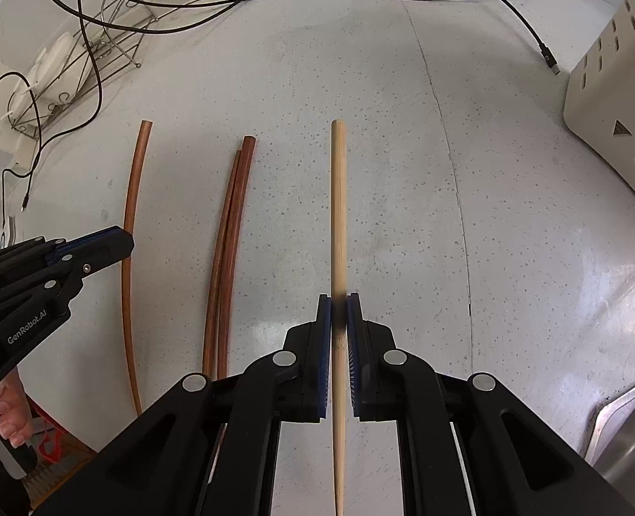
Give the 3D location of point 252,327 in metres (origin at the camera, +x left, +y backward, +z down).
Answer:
(0.043, -0.181, 0.045)

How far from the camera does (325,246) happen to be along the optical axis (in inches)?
6.83

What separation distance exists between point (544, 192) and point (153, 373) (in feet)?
1.060

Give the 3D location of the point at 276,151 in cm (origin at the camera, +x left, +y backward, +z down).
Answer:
(2.8, -18.5, -7.1)

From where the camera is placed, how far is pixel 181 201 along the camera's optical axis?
19.9 centimetres

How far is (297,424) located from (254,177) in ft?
0.555

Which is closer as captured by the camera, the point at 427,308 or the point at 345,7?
the point at 427,308

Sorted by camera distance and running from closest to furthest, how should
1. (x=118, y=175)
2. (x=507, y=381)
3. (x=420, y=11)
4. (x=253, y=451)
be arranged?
(x=253, y=451) < (x=507, y=381) < (x=420, y=11) < (x=118, y=175)

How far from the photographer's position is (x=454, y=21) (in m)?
0.162

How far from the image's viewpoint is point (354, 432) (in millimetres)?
162

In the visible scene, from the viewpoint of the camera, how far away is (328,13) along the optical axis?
0.186 metres

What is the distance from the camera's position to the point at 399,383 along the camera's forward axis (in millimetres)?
73

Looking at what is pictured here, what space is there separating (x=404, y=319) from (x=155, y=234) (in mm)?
191

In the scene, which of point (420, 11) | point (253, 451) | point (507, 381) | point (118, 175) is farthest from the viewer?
point (118, 175)

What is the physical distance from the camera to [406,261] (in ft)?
0.535

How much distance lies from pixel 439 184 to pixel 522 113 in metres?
0.092

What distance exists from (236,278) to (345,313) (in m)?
0.090

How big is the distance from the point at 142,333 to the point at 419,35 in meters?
0.330

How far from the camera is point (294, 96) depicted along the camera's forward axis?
7.31 inches

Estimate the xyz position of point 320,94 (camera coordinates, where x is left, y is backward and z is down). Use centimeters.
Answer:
(-0.1, -18.1, -11.6)

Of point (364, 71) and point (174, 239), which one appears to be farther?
point (174, 239)

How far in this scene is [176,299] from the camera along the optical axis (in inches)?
7.68
